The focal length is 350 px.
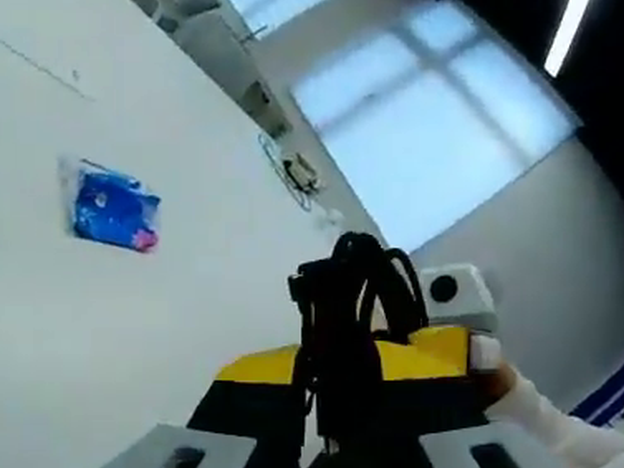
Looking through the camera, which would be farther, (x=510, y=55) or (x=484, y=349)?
(x=510, y=55)

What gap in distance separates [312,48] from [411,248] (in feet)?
6.294

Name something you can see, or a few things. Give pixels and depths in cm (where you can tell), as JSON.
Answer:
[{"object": "coiled black cable", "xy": [351, 303]}, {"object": "white table", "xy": [48, 344]}, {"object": "small blue pack", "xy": [113, 207], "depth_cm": 35.5}]

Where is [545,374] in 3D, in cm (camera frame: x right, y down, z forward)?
(156.2, 103.0, 187.9)

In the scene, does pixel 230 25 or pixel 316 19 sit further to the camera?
pixel 230 25

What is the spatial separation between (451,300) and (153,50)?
912mm

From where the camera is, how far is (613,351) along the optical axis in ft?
5.630

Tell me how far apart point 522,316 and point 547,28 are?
2182 mm

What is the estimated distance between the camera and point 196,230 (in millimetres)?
542

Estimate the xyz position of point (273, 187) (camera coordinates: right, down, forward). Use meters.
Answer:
(-0.132, -0.158, 1.194)

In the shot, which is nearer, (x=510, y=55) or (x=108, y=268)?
(x=108, y=268)

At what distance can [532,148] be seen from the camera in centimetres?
212.6

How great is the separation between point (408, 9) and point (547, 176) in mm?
1892

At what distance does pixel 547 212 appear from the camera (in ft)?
6.687

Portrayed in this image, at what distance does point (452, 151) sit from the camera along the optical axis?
231.3 cm

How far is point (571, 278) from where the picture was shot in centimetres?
191.8

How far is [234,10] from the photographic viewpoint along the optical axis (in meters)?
3.131

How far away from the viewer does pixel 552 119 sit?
209.2 centimetres
